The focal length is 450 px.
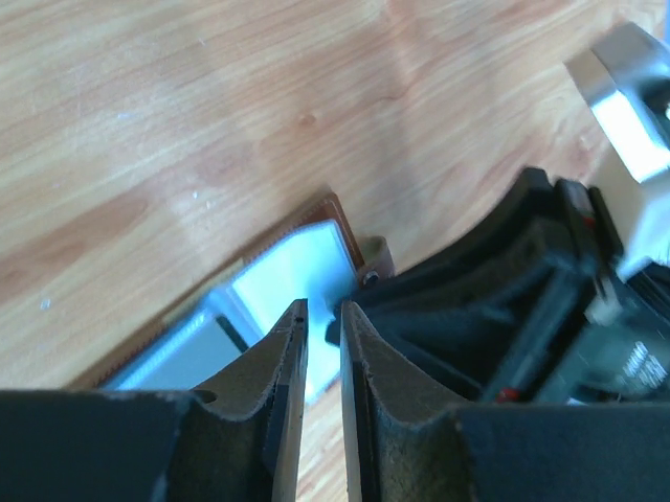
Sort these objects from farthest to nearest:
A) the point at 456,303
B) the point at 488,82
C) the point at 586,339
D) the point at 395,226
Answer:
the point at 488,82, the point at 395,226, the point at 456,303, the point at 586,339

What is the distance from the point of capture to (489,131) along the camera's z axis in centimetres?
30.2

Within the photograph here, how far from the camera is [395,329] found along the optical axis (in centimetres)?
20.7

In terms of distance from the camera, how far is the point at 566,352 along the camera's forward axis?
0.168m

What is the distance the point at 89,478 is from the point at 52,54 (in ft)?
0.524

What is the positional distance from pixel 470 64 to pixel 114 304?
0.237 meters

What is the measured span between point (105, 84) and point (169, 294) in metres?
0.085

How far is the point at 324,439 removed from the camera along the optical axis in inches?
10.98

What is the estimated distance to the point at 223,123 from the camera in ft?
0.615

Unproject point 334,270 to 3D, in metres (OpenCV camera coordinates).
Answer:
(0.000, 0.010, 0.232)

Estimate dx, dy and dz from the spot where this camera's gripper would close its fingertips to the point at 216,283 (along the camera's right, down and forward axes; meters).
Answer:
(-0.049, -0.004, 0.052)

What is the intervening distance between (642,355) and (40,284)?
0.223 m

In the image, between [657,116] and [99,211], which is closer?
[657,116]

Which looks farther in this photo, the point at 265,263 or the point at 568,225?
the point at 265,263

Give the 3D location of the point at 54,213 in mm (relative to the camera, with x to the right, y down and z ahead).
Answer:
(-99, -13, 157)

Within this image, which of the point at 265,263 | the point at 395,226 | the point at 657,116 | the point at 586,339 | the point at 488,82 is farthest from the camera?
the point at 488,82

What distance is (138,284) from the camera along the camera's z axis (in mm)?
182

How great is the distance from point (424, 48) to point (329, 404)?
211 mm

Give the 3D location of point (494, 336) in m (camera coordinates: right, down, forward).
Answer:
(0.065, 0.035, 0.184)

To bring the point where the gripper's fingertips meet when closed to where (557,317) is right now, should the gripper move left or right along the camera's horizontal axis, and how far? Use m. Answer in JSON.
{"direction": "right", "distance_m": 0.084}

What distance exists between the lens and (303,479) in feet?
0.907

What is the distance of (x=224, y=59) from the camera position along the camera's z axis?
0.592 feet

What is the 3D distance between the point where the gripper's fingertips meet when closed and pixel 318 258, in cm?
7.6

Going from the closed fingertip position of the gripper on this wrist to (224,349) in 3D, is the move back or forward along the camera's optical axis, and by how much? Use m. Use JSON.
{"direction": "forward", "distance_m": 0.055}

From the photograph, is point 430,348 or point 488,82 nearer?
point 430,348

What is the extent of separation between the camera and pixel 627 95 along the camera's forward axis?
5.07 inches

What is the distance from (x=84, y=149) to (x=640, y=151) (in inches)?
7.15
